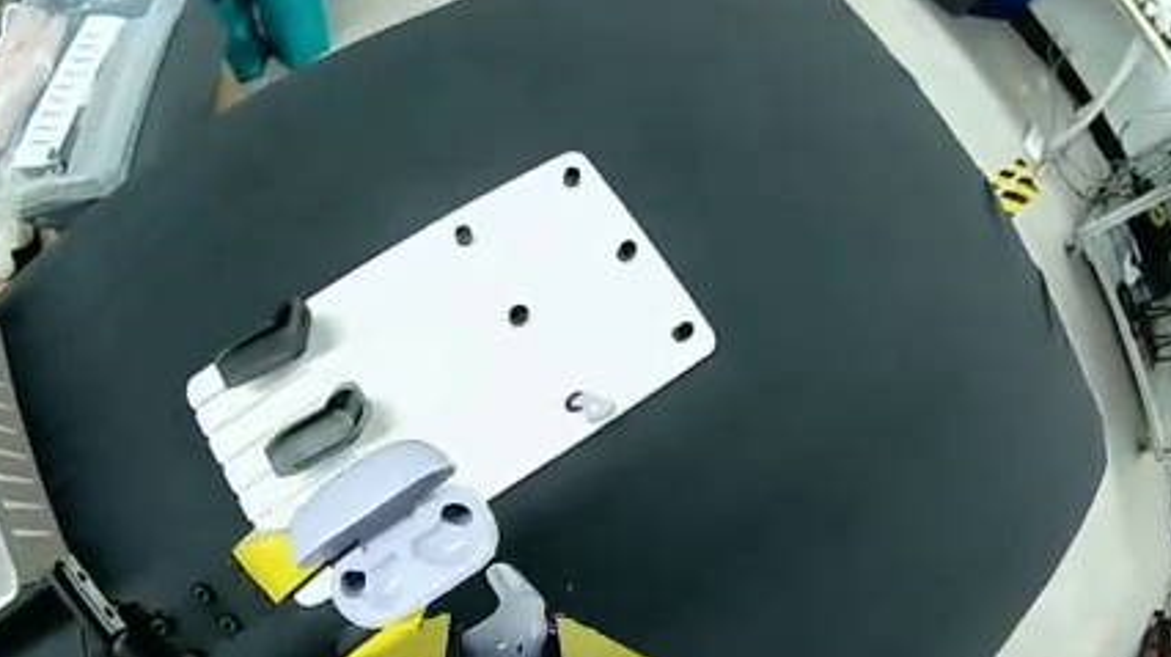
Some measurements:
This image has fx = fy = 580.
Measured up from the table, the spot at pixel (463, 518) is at 182 mm.
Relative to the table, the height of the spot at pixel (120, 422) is 0 mm.
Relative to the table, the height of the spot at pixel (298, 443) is 37 mm.
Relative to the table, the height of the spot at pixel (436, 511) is 186 mm.
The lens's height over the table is 338 mm.
